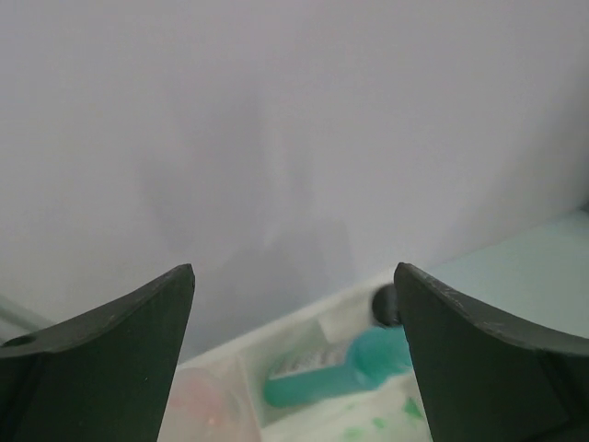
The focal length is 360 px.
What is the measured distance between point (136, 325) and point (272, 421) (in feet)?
0.57

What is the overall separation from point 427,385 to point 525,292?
452 millimetres

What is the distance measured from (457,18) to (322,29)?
0.357ft

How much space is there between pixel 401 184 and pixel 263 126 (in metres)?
0.17

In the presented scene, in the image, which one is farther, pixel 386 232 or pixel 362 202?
pixel 386 232

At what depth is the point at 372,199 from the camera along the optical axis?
386 mm

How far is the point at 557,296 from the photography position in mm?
466

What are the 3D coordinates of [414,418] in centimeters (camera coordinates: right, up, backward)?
(8.2, -13.6, -24.9)

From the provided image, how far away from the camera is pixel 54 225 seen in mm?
290

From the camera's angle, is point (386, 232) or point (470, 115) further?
point (386, 232)

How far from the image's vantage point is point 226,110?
0.868ft

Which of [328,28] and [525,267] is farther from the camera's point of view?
[525,267]

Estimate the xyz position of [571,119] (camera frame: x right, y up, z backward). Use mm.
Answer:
(303, 116, -395)

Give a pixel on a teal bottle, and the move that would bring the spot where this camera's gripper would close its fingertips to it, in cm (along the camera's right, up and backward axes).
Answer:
[340,368], offset (2.3, -5.3, -2.6)

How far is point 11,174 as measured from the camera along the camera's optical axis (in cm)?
25.0

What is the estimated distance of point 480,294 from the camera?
489 mm

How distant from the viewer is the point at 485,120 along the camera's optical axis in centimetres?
35.4

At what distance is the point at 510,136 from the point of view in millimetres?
383
